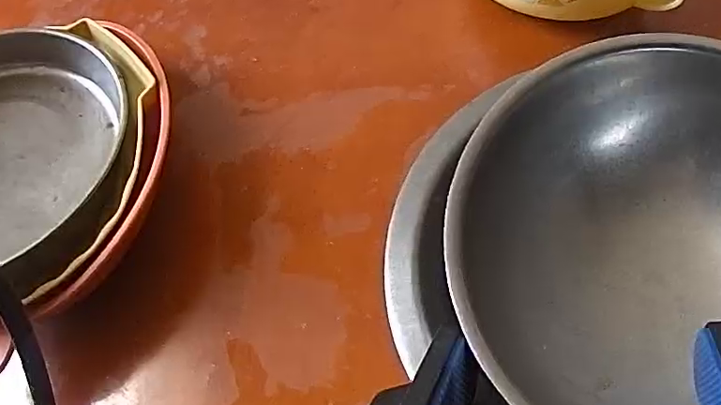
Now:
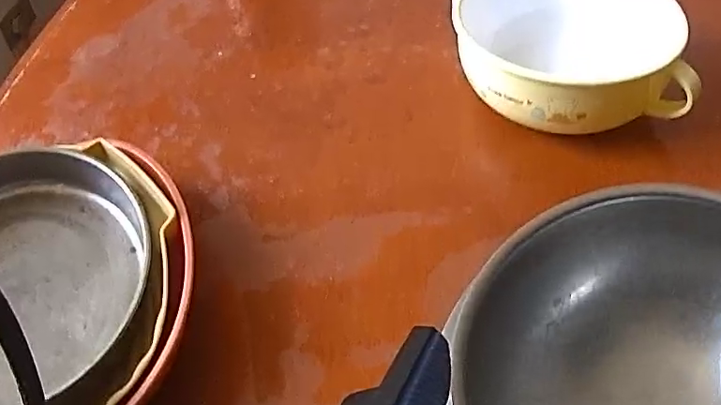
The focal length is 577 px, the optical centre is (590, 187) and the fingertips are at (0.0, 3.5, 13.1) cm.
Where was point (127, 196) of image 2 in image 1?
[107, 70]
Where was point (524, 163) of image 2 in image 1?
[511, 45]
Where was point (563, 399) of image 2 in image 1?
[561, 266]
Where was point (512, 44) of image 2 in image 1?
out of view
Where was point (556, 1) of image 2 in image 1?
out of view
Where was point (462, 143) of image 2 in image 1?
[449, 26]
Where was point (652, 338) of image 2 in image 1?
[656, 205]
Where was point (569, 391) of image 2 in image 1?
[568, 257]
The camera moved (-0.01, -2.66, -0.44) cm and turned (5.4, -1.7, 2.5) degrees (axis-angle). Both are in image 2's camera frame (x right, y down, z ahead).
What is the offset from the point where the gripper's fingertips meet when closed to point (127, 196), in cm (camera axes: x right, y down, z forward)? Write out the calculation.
In image 1: (107, 70)
Lens distortion: too large to triangulate
Estimated depth ≈ 18.6 cm
Right of the camera ≈ -19.7 cm
Down from the camera ≈ 0.4 cm
Offset = (right, down, depth) - fingertips = (-19.7, 0.4, 18.6) - (0.0, 3.5, 13.1) = (-19.7, -3.1, 5.5) cm
If I closed now, would that point be between the fingertips? no
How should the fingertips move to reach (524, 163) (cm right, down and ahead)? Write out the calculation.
In image 1: (511, 45)
Lens distortion: small
Corrected for the turn = (511, 45) rotated by (-5.4, 1.7, -2.5) degrees = (525, 105)
Disparity in y = 105 - 163 = -58 px
Pixels from centre = 105 - 187 = -82 px
Depth = (focal length * move down - pixels from centre * move ahead) / disparity = (577 * (-2.66) - (-82) * (-0.44)) / (-58) = (-1534.82 - 36.08) / (-58) = -1570.9 / (-58) = 27.1 cm
Right of the camera = (x - centre x) * depth / focal length = (524 - 590) * 27.1 / 577 = -3.1 cm
Down from the camera = (y - centre y) * depth / focal length = (163 - 187) * 27.1 / 577 = -1.1 cm
Offset = (right, down, depth) - fingertips = (-3.1, -1.1, 27.1) - (0.0, 3.5, 13.1) = (-3.1, -4.6, 14.0) cm
If I closed now, would that point be between the fingertips? no
